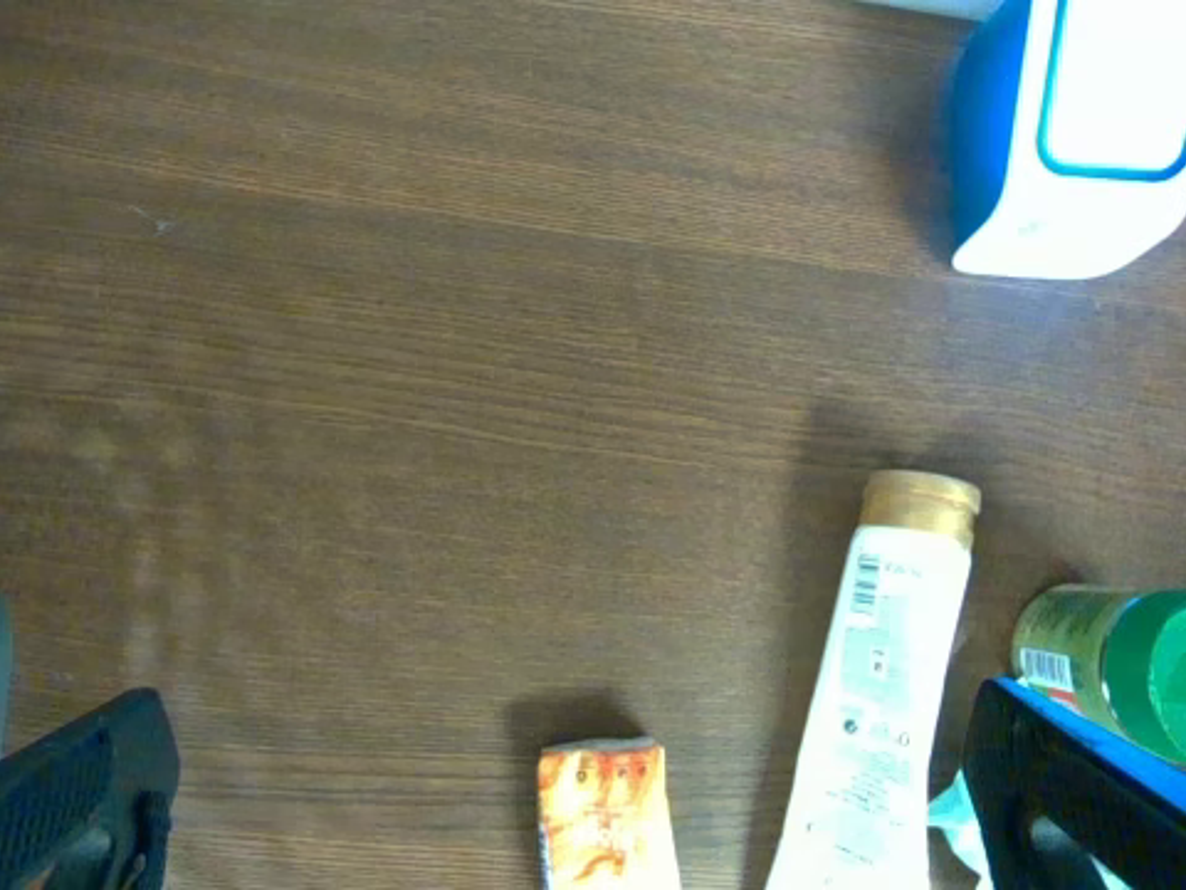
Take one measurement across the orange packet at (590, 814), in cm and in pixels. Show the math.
Real span ≈ 5.3 cm
Opposite edges: (539, 814), (668, 814)
Span in pixels = 668 − 539 = 129 px
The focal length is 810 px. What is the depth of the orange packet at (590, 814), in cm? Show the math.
Depth = focal length × real span / span in pixels = 810 × 5.3 / 129 = 33.3 cm
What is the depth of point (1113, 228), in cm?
36.0
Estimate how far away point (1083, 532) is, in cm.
39.4
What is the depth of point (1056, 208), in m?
0.351
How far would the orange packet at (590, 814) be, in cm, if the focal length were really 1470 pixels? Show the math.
Depth = focal length × real span / span in pixels = 1470 × 5.3 / 129 = 60.4 cm
